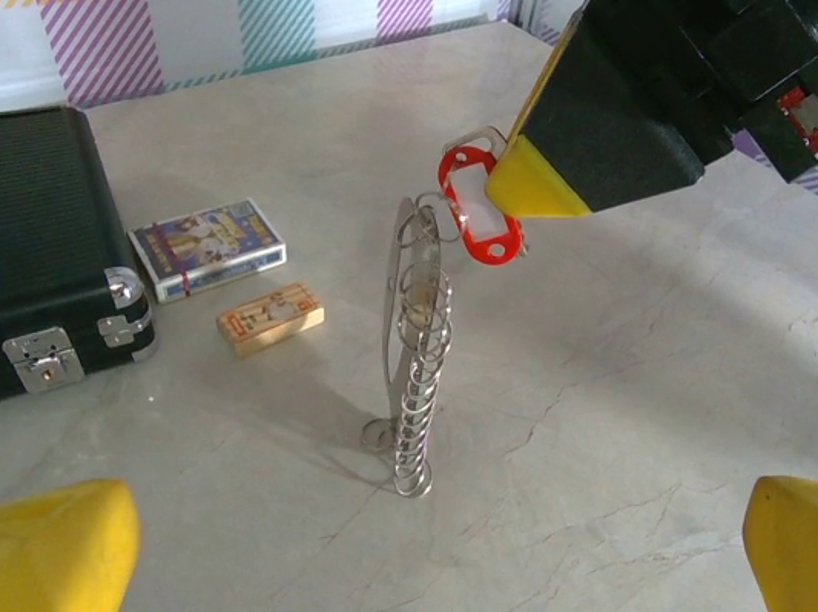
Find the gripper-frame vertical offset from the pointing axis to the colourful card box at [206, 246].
The TCP, moving up or down in the end effector's frame to center on the colourful card box at [206, 246], needs to go 81 mm down.
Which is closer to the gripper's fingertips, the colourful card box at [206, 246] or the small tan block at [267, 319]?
From the fingertips, the nearer of the colourful card box at [206, 246] and the small tan block at [267, 319] is the small tan block.
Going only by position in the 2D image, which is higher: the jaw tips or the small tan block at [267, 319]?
In the 2D image, the small tan block at [267, 319] appears higher than the jaw tips.
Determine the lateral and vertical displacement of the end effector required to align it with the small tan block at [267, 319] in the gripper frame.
The alignment correction needed for the small tan block at [267, 319] in the end effector's frame is 103 mm left and 109 mm down.
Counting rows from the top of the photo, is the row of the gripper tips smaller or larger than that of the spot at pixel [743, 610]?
The row number is smaller for the gripper tips.
